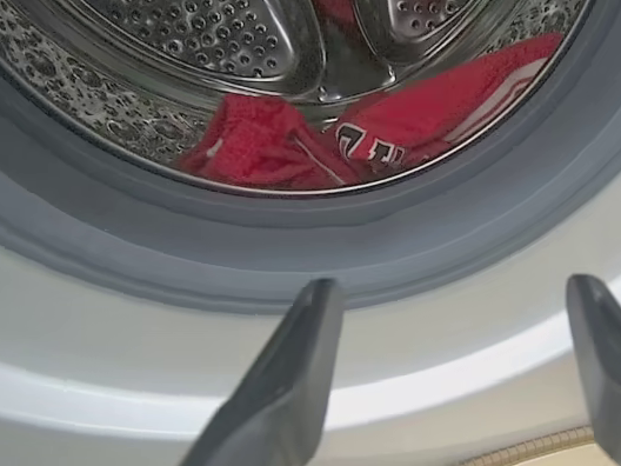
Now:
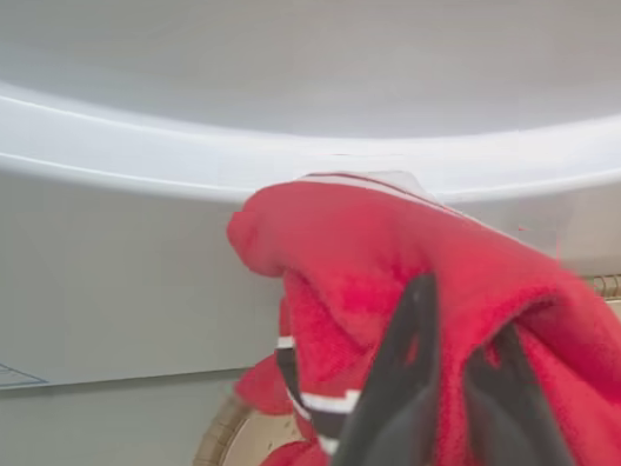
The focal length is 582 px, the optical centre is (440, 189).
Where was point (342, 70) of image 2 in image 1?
[380, 344]
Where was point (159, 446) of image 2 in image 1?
out of view
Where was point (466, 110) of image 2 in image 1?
[450, 351]
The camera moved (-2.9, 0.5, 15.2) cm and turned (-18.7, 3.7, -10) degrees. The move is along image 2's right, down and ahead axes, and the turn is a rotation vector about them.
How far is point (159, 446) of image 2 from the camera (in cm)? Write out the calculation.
Same point in image 1: out of view, so can't triangulate
Depth by eye ~ 31.9 cm
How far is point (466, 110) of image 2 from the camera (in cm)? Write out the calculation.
Same point in image 1: (450, 351)
Lens distortion: small
Corrected for the turn = (450, 351) rotated by (18.7, -3.7, 10) degrees = (402, 154)
Shift in x = 402 - 466 = -64 px
Pixels from centre = 402 - 440 = -38 px
Depth = (focal length * move right - pixels from centre * move ahead) / shift = (582 * (-2.9) - (-38) * 15.2) / (-64) = (-1687.8 - (-577.6)) / (-64) = -1110.2 / (-64) = 17.3 cm
